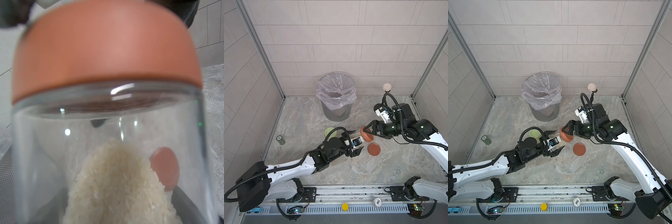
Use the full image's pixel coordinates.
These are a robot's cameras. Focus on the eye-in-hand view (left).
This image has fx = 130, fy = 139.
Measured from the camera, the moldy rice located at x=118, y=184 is 6 centimetres away.
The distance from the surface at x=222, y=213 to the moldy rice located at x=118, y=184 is 25 centimetres.
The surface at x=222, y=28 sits 43 centimetres from the camera.
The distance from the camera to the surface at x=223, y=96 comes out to 34 centimetres.
